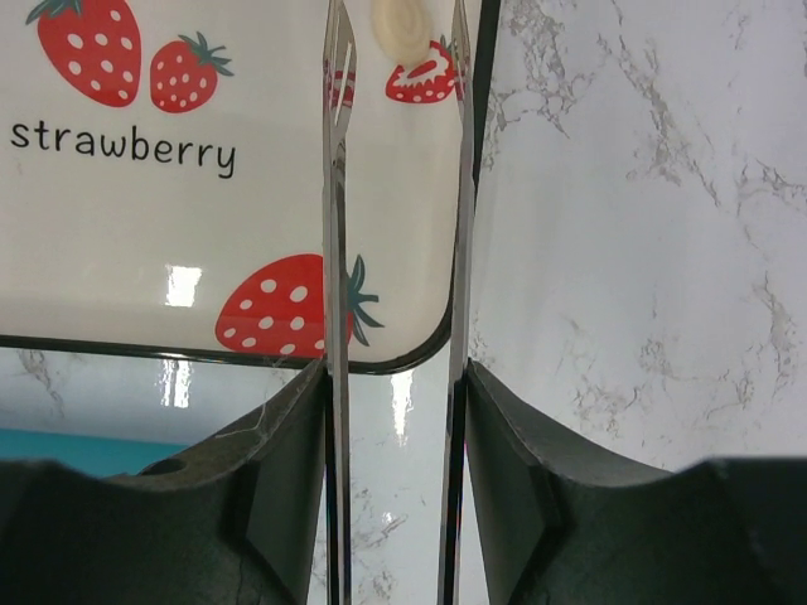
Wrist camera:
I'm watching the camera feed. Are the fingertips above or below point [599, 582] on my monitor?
The fingertips appear above point [599, 582] in the photo.

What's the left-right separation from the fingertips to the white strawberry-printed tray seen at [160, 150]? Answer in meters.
Just about 0.119 m to the left.

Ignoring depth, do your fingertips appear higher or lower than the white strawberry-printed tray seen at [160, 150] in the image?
In the image, the fingertips appear lower than the white strawberry-printed tray seen at [160, 150].

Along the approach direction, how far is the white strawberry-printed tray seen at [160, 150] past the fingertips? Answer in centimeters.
14.1 cm more.

